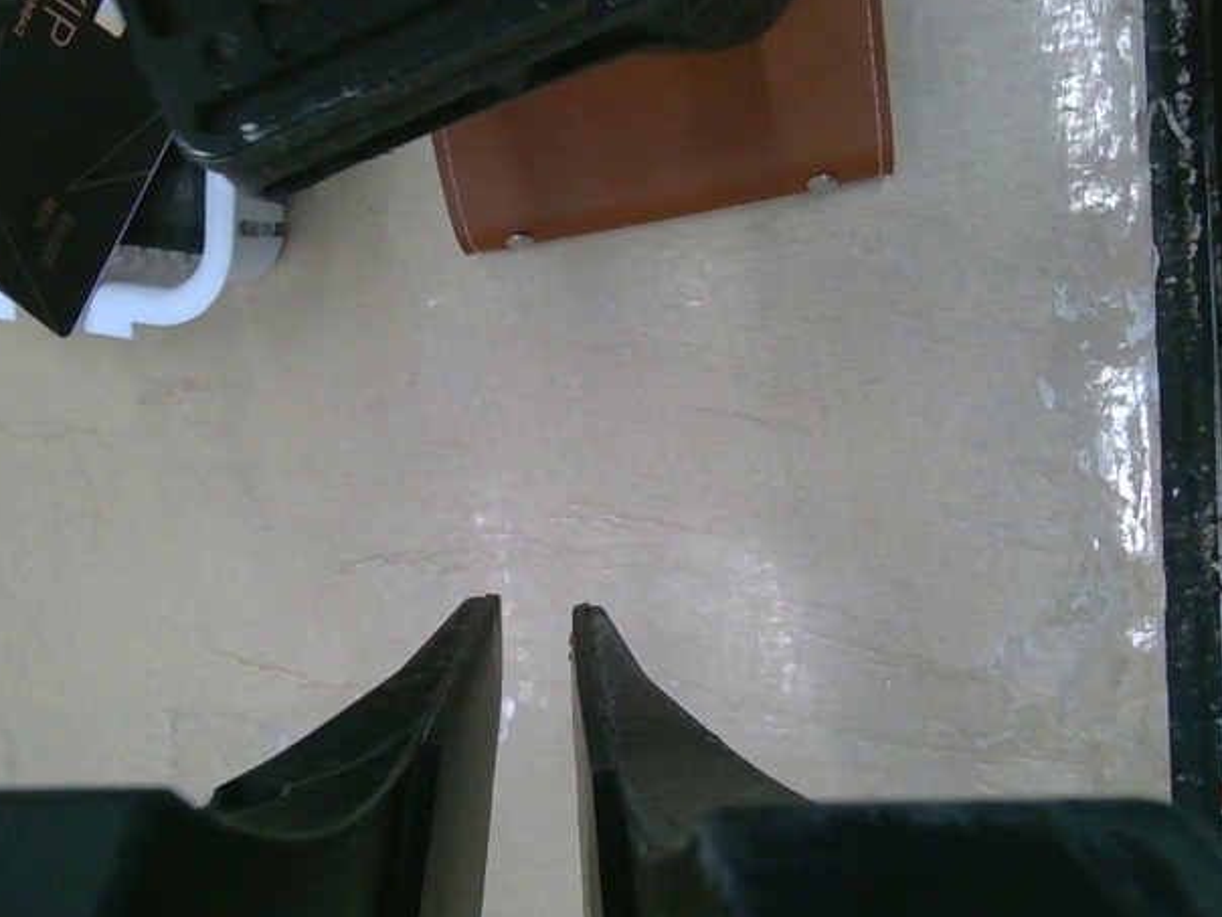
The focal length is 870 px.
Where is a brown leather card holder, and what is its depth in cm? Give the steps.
Pixel: (676, 134)
Edge pixels: (437, 163), (885, 71)
Apparent size = √((885 − 437)² + (163 − 71)²) = 457 px
Physical size ≈ 10.3 cm
Depth = focal length × physical size ÷ apparent size = 870 × 10.3 ÷ 457 = 19.6 cm
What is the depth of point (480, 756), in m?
0.11
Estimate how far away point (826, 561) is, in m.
0.23
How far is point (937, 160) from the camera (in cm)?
19.8
